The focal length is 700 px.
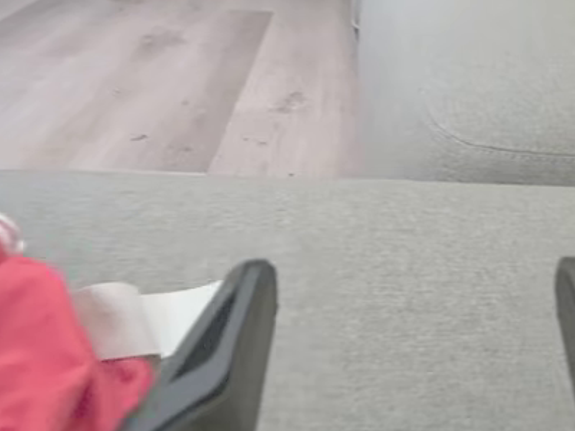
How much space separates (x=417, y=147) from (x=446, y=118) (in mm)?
35

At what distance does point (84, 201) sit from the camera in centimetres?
36.2

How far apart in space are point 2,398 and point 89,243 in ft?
0.385

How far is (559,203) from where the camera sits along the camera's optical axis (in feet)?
1.168

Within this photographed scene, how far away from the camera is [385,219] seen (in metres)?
0.337

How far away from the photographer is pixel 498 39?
0.730 m

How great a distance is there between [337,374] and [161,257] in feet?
0.350

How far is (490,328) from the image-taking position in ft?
0.833

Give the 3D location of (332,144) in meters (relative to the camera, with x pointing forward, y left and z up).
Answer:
(1.386, -0.092, 0.140)

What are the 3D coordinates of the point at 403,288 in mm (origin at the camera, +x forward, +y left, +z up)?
(280, -47, -29)

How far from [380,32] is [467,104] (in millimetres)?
404

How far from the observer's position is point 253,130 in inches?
57.05

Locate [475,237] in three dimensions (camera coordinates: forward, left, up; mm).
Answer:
(318, -87, -10)

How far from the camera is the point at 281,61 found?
185.9 cm

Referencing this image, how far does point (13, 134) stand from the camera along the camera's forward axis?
142.5 centimetres

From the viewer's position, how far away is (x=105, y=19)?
2194 mm

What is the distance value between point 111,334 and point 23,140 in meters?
1.245
